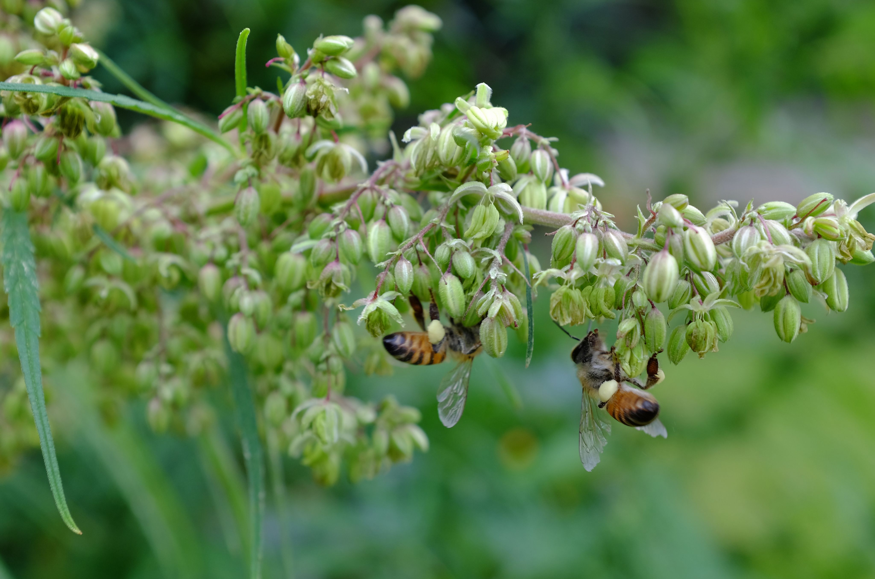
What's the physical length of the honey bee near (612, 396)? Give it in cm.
1.5 cm
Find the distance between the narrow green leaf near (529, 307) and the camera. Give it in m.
0.090 m
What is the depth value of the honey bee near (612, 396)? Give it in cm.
9.8 cm
